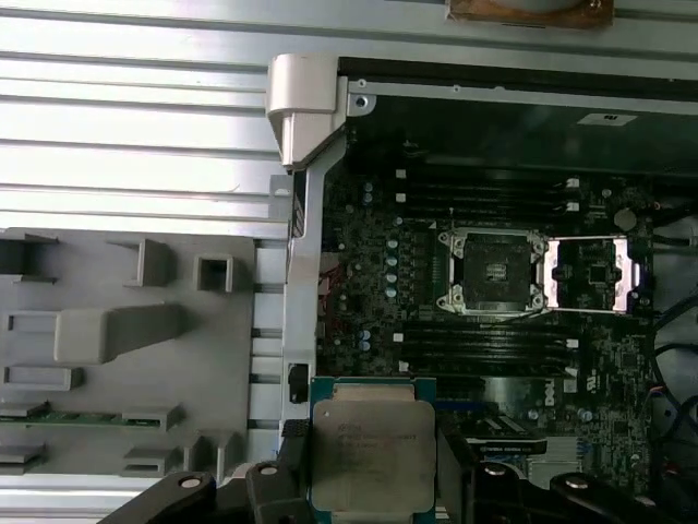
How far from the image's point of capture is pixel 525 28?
1.346ft

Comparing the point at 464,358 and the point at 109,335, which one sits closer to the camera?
the point at 109,335

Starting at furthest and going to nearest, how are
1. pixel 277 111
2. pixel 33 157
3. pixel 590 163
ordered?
pixel 33 157 > pixel 590 163 > pixel 277 111

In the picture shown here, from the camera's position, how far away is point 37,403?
36.0 centimetres

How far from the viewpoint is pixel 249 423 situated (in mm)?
378

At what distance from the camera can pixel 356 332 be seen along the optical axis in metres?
0.364

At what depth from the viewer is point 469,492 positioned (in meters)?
0.107

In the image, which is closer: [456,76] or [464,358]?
[456,76]

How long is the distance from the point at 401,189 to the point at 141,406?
288mm

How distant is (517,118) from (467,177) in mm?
121

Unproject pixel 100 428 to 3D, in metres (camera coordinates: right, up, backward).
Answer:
(-0.210, -0.138, -0.367)

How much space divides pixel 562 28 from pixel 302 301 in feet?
1.277

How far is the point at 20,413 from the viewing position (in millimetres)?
340

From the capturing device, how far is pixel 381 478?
5.84 inches

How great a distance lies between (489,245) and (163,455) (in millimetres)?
323

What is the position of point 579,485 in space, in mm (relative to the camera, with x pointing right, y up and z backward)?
(58, -54, -106)

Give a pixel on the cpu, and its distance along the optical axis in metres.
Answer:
[372, 451], 0.149 metres

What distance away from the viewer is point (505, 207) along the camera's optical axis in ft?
1.231

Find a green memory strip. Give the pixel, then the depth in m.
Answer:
[65,414], 0.358 m
